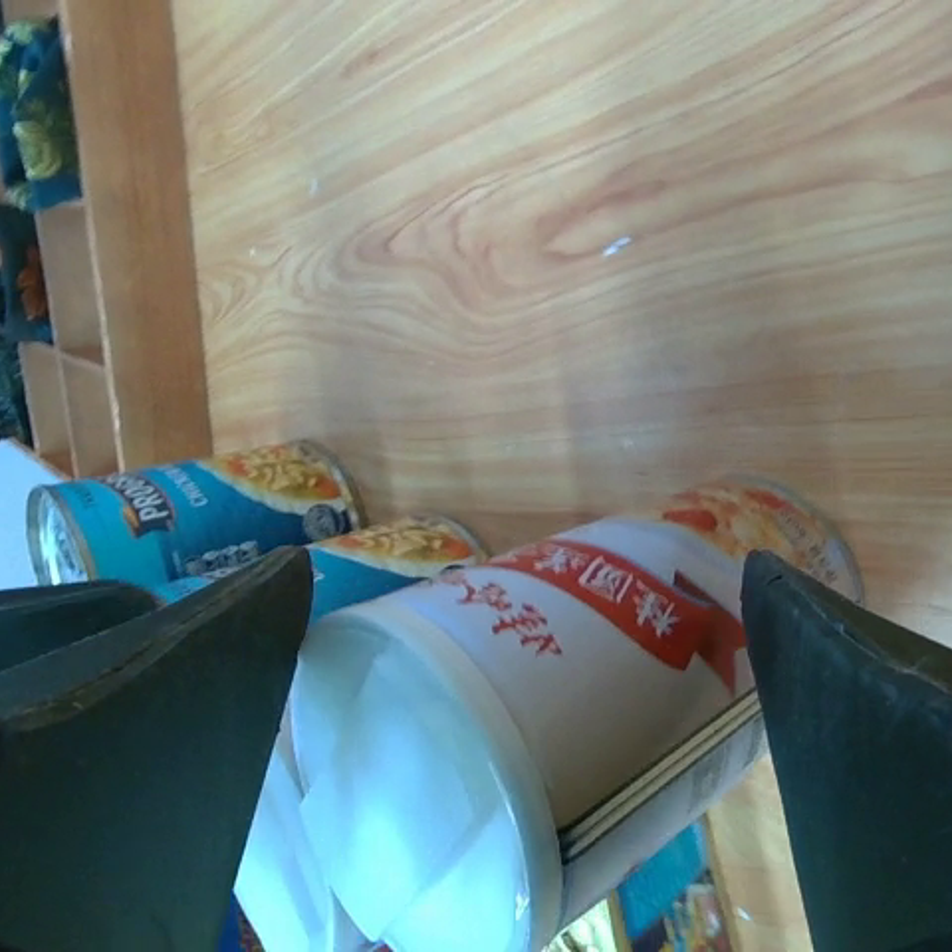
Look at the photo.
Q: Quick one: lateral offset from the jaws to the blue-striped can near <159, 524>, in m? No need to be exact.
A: 0.14 m left
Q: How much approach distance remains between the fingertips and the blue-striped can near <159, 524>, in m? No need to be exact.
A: about 0.09 m
